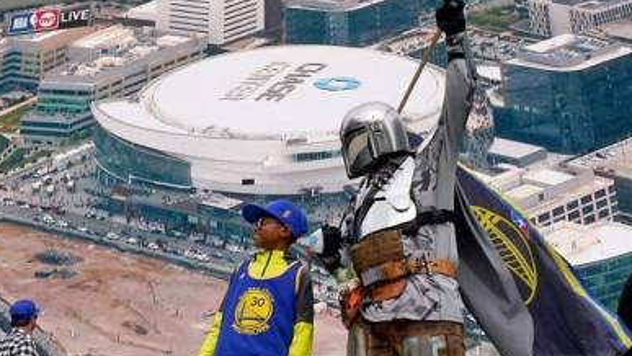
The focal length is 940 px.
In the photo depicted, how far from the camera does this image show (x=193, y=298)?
799 inches

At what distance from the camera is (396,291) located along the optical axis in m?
4.32

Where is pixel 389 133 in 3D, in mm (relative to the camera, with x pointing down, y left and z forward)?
(-224, -367, 4721)

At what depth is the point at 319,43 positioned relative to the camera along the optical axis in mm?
23464

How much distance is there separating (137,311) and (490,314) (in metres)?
16.4

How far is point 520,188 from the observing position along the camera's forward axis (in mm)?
21584

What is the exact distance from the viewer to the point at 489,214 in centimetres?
633

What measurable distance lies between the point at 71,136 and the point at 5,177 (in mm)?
1816

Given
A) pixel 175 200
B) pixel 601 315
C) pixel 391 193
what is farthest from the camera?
pixel 175 200

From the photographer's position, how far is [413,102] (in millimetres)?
22015

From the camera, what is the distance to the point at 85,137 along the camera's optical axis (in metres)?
22.5

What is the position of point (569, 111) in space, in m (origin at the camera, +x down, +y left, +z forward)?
(-1.57, -5.99, 22.39)

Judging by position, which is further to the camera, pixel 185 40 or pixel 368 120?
pixel 185 40

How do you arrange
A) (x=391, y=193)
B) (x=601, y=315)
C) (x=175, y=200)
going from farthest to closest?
(x=175, y=200) > (x=601, y=315) > (x=391, y=193)

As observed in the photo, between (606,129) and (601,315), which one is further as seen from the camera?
(606,129)

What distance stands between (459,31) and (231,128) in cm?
1731

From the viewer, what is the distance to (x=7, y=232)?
71.2 ft

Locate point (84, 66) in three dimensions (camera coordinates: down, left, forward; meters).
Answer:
(-2.81, 5.82, 23.64)

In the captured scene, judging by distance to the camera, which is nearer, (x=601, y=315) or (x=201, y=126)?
(x=601, y=315)

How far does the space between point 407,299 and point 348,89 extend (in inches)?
718

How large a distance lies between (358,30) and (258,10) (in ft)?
8.66

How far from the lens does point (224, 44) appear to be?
23789 mm

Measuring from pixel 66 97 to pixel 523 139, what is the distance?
11.1 m
